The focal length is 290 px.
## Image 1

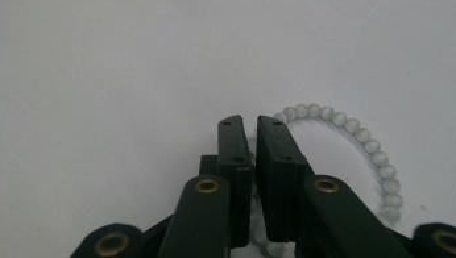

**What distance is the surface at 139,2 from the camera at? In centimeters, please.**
14.8 cm

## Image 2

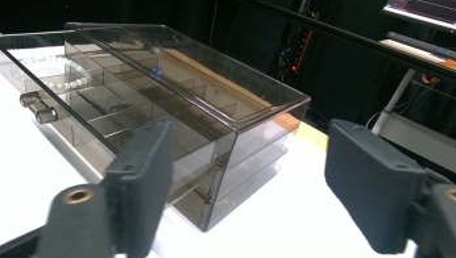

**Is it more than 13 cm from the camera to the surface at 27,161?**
yep

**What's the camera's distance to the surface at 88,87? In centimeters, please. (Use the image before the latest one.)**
12.0 cm

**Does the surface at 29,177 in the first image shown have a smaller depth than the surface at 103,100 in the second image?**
yep

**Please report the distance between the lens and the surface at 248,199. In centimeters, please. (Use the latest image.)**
29.5 cm

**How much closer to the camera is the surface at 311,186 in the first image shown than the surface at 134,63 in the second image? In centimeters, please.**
18.0 cm

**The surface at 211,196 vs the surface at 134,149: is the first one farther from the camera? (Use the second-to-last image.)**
nope

